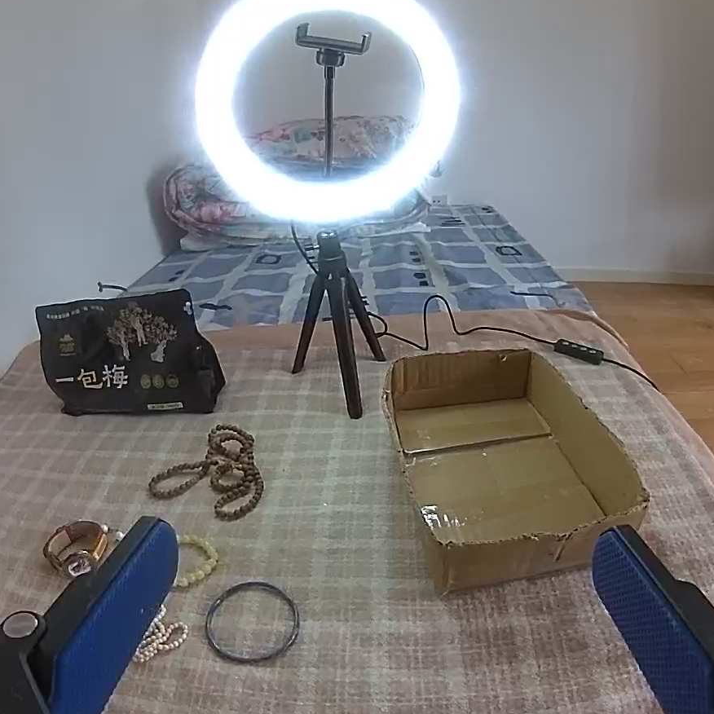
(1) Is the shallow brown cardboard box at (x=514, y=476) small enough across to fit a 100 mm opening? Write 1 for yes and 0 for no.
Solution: 0
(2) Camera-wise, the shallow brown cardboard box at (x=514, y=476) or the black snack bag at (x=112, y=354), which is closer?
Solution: shallow brown cardboard box
